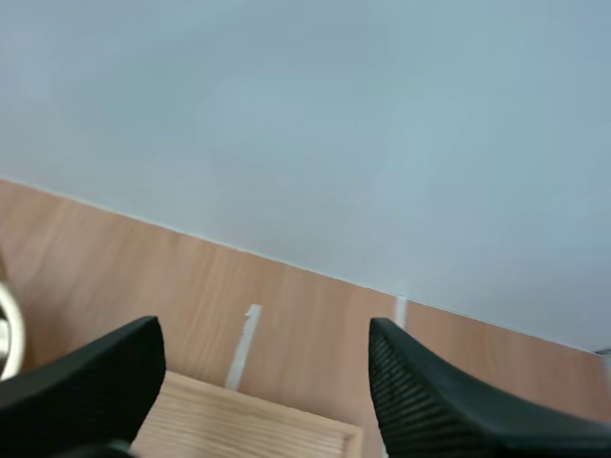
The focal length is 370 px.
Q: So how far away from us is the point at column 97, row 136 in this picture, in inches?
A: 12.6 in
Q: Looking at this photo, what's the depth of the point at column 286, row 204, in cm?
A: 34.1 cm
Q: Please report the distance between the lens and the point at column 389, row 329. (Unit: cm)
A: 10.3 cm
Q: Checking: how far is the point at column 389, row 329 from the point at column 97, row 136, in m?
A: 0.318 m
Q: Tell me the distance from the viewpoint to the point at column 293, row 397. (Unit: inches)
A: 14.5 in
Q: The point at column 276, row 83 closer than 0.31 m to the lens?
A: yes
